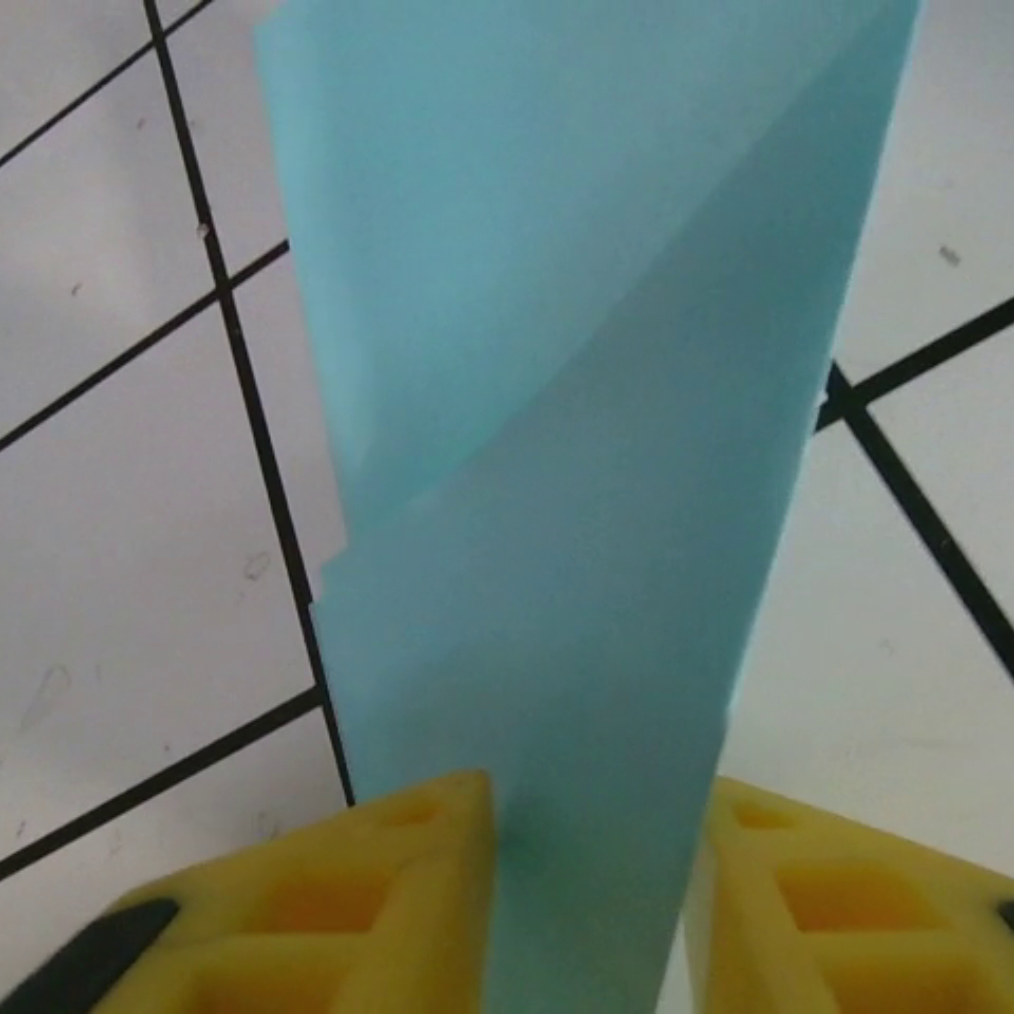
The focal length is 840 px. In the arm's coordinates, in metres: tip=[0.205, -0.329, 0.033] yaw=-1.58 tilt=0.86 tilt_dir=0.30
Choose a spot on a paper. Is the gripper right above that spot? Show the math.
Paper: at (577, 216)
Spot straight below the gripper: (621, 815)
Offset right in the image ≈ -0.007 m
Offset up in the image ≈ 0.099 m
Image right, in the arm's axes = (cos(yaw), sin(yaw)) = (cos(-1.58), sin(-1.58)) = (-0.009, -1.000)
Image up, in the arm's axes = (-sin(yaw), cos(yaw)) = (1.000, -0.009)
Move = offset right × image right + offset up × image up = -0.007 × (-0.009, -1.000) + 0.099 × (1.000, -0.009) = (0.099, 0.006) m
New position = tip + move = (0.205, -0.329) + (0.099, 0.006) = (0.304, -0.323) m
Length of the move = √(0.099² + 0.006²) = 0.099 m
Lined up (within 0.02 m)? 0.099 ≥ 0.02, so no
